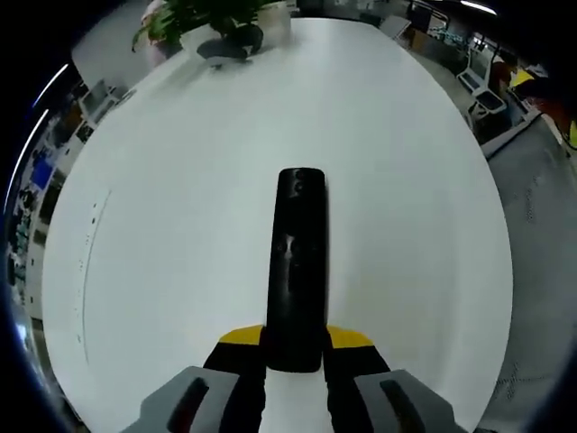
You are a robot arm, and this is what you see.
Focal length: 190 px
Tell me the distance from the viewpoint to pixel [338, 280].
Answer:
Depth: 13.5 cm.
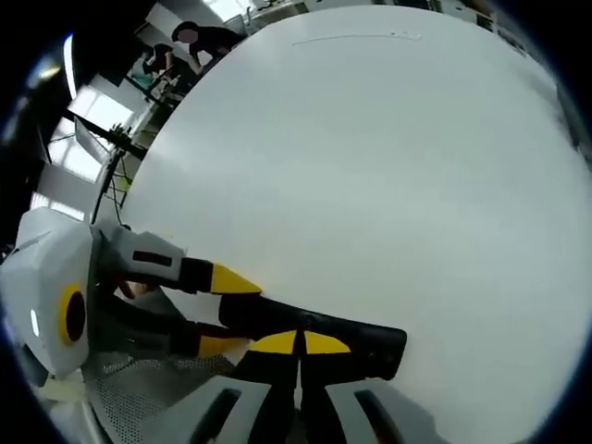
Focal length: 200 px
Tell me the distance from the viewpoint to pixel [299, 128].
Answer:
Depth: 19.3 cm.
